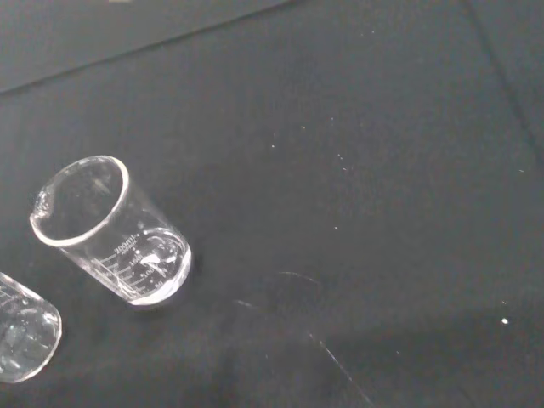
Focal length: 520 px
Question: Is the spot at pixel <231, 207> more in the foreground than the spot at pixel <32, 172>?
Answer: yes

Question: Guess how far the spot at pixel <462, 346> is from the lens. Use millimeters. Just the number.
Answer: 301

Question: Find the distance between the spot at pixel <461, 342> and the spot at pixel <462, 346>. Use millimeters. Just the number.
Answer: 2

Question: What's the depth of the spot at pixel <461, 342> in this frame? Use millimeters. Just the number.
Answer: 302

